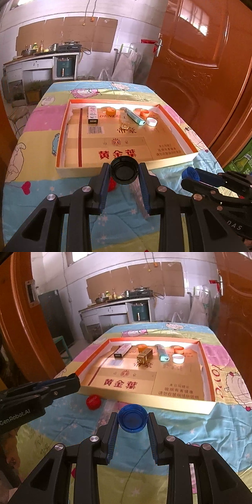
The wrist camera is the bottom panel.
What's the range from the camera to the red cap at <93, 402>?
Looks like 22.1 cm.
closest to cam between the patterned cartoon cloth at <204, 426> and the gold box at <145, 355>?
Should be the patterned cartoon cloth.
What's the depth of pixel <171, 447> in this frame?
About 6.7 cm.
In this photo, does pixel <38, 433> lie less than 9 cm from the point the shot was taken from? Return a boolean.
False
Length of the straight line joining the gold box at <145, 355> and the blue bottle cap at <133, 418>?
19.4 cm
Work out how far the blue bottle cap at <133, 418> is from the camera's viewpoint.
Around 11.5 cm.
